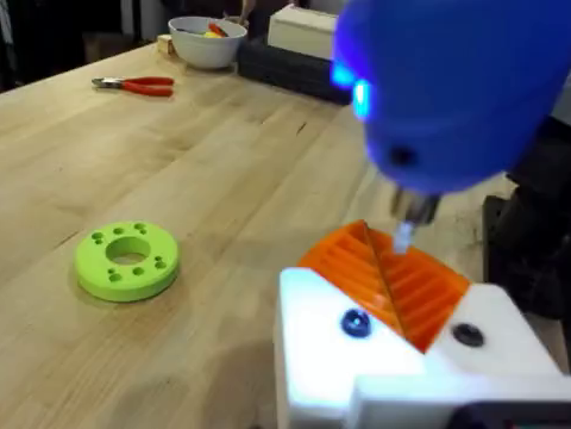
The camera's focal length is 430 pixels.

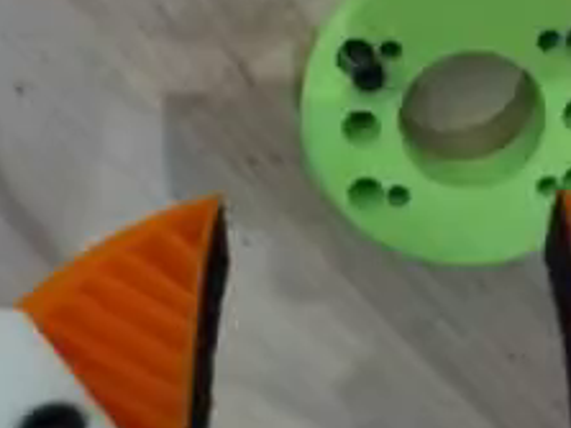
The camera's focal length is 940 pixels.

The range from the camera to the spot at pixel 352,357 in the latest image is 30.0 centimetres.
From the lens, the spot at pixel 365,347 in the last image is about 29.8 centimetres away.
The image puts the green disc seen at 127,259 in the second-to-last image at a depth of 38.7 centimetres.
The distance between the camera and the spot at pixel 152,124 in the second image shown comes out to 26.9 centimetres.
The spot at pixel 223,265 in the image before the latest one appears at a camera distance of 40.8 centimetres.
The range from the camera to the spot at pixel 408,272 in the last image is 28.5 centimetres.
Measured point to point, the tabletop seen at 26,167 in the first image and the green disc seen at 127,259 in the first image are 20.9 centimetres apart.
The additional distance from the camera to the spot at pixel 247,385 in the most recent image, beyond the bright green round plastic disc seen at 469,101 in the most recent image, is 5.2 centimetres.
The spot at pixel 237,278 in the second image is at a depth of 29.0 centimetres.
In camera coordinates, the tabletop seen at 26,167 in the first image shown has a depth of 48.7 centimetres.
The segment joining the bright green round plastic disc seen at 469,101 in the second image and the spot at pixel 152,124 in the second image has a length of 9.0 centimetres.
